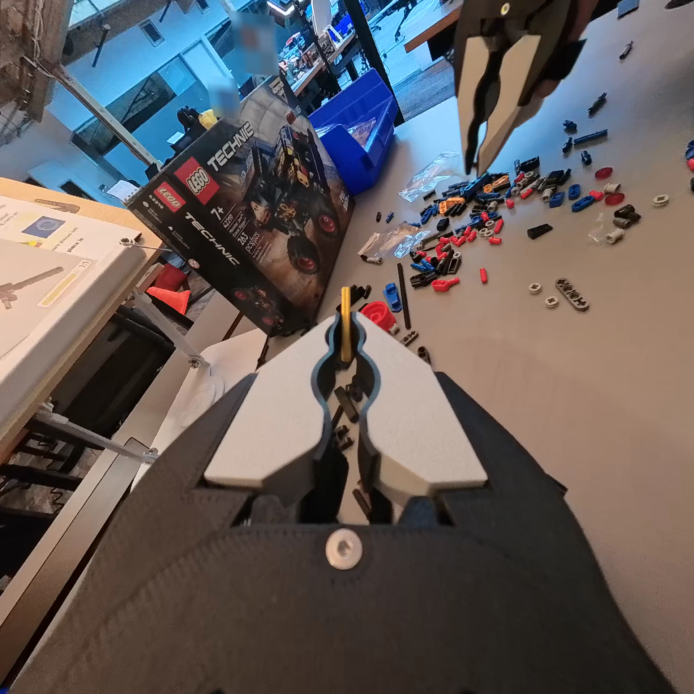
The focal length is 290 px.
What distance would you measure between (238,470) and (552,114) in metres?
0.461

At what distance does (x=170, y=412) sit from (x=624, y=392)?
0.482 metres

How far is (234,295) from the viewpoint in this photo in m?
0.323

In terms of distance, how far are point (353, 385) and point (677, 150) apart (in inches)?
11.88

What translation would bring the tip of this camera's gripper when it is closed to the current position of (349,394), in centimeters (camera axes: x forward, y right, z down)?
(10.3, 0.2, 5.7)

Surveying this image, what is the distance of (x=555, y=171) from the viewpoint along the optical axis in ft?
0.865

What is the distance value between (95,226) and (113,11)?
7.822 meters

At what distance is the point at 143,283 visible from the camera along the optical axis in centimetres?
140.9

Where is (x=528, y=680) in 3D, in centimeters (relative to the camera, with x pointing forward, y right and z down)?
(3.7, 2.3, 4.2)

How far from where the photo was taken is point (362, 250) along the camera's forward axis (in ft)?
1.248

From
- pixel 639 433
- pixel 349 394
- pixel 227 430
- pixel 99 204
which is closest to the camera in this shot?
pixel 227 430

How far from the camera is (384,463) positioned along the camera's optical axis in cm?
6.8

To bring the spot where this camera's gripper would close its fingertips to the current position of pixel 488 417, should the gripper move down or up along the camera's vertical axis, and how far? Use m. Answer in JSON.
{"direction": "down", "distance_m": 0.035}

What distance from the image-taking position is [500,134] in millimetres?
262

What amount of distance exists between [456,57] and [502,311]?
0.237m

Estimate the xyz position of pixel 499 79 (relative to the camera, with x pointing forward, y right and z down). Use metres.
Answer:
(0.265, 0.138, -0.243)

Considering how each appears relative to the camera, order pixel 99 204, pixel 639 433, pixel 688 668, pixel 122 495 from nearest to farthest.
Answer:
pixel 688 668 < pixel 639 433 < pixel 99 204 < pixel 122 495

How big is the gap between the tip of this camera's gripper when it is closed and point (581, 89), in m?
0.411

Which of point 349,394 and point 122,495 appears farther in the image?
point 122,495

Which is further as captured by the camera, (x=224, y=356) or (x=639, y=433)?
(x=224, y=356)

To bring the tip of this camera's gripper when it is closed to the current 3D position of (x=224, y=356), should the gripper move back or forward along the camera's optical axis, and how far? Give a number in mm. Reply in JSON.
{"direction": "forward", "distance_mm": 273}

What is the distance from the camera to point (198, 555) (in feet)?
0.159

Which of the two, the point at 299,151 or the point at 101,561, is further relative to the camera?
the point at 299,151

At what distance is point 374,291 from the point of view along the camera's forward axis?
0.322m

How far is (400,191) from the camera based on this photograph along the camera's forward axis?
1.372 ft

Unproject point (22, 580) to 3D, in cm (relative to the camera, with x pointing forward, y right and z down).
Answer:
(38.6, -43.0, 30.9)

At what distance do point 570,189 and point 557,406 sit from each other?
0.194 metres
